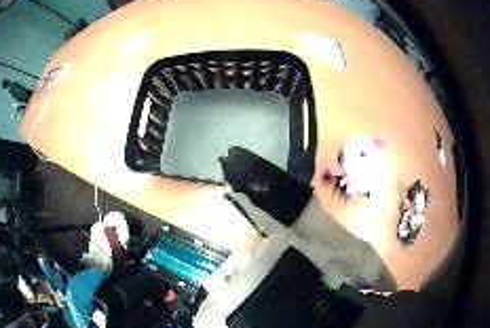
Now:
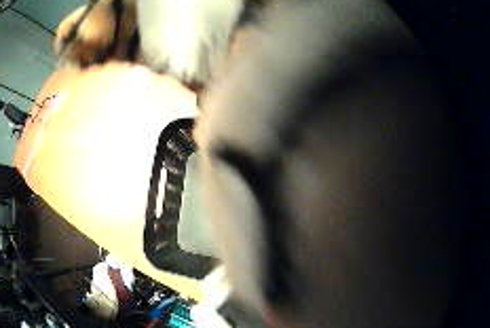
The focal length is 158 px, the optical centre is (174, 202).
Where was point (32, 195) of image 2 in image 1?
[37, 167]
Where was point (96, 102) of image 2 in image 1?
[98, 66]
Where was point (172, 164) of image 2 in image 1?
[156, 97]
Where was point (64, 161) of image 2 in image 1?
[67, 119]
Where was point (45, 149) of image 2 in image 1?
[50, 112]
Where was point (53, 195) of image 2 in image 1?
[56, 149]
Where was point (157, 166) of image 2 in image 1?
[142, 93]
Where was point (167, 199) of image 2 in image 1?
[151, 126]
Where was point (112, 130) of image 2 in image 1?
[112, 85]
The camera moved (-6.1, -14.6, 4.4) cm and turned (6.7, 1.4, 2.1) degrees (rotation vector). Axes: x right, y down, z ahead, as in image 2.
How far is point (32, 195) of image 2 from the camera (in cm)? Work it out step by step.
In image 1: (37, 167)
Lens distortion: too large to triangulate
Estimated depth ≈ 254.6 cm
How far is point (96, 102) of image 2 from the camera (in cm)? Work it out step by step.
In image 1: (98, 66)
Lens distortion: too large to triangulate
Estimated depth ≈ 65.4 cm
